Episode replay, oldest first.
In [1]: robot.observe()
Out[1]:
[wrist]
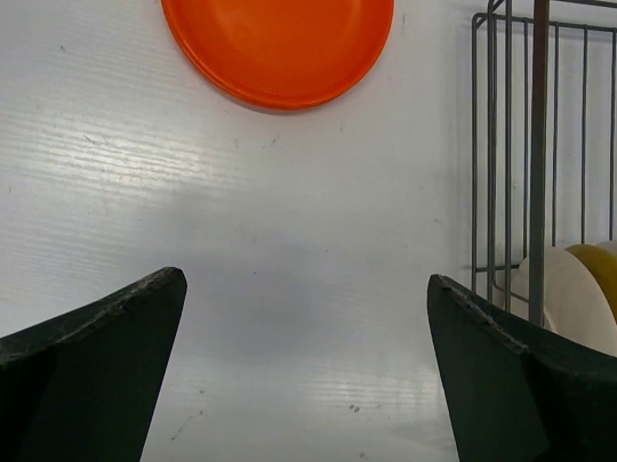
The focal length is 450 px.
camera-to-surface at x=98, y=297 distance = 29.0 cm
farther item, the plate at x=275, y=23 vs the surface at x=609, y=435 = the plate at x=275, y=23
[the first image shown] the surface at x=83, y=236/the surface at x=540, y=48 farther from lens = the surface at x=83, y=236
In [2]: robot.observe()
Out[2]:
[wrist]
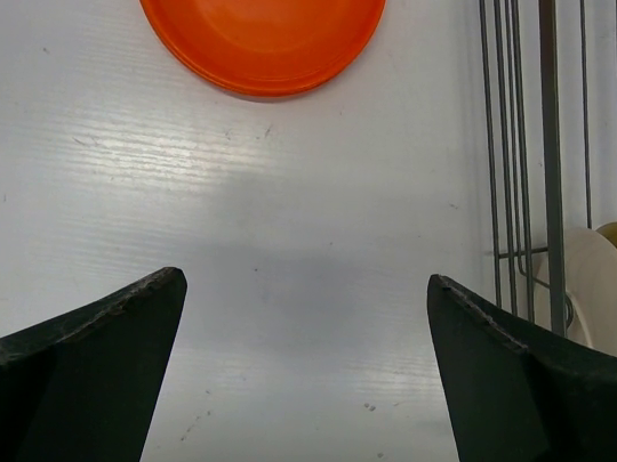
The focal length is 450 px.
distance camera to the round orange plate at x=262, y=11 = 28.3 cm
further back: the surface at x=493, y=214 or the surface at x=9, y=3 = the surface at x=493, y=214
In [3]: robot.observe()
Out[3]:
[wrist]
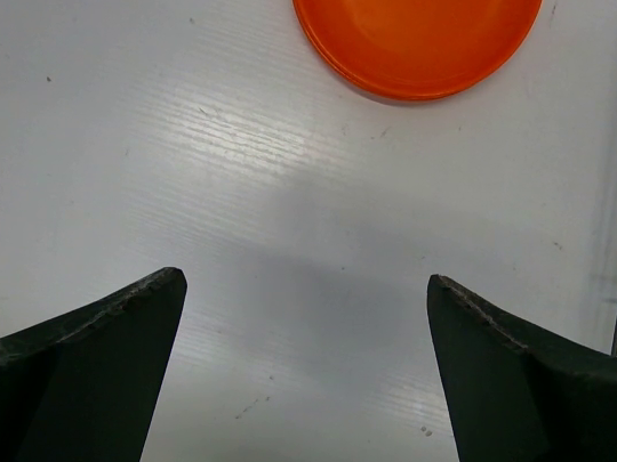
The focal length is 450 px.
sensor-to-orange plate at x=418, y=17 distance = 27.7 cm
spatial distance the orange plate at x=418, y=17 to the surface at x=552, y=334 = 24.2 cm
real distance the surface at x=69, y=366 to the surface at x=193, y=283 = 21.4 cm
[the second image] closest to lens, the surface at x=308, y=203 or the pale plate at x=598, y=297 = the pale plate at x=598, y=297
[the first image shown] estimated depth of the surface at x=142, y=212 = 29.3 cm
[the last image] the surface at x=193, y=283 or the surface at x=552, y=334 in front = the surface at x=552, y=334
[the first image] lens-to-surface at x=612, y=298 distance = 26.1 cm
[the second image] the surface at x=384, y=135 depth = 30.9 cm
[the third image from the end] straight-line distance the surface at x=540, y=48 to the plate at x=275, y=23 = 16.6 cm
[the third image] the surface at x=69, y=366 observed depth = 8.7 cm
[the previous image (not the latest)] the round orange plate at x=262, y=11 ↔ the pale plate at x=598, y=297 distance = 25.7 cm
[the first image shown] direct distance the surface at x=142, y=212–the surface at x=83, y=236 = 3.8 cm
